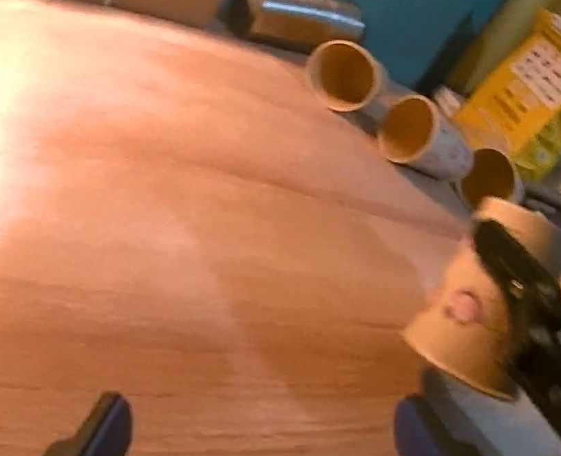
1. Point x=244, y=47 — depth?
433 mm
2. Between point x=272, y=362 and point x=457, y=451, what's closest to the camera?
point x=457, y=451
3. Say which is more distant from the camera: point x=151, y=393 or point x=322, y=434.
point x=322, y=434
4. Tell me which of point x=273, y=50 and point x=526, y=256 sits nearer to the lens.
point x=526, y=256
